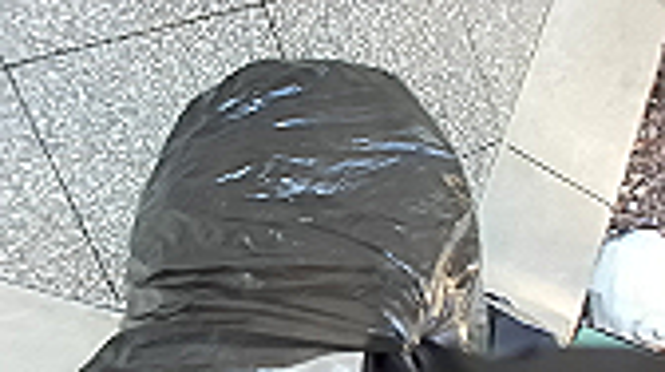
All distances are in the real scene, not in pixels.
<question>Give an estimate of the distance between the point at 591,184 and the point at 544,231.</question>
<answer>Approx. 275 millimetres</answer>
<question>Please tell me the depth of the point at 89,49 as seen from the camera.</question>
<answer>Approx. 785 millimetres</answer>
<question>How much distance separates the camera from the point at 591,184?</question>
<answer>Approx. 1280 millimetres</answer>
<question>Checking: how far is the point at 33,69 from my camera right now?</question>
<answer>Approx. 748 millimetres</answer>
<question>Could you work out the distance between the point at 156,65 and the point at 89,49?</question>
<answer>Approx. 135 millimetres</answer>
<question>Distance, the point at 120,215 to the point at 484,85?</question>
<answer>Approx. 1076 millimetres</answer>
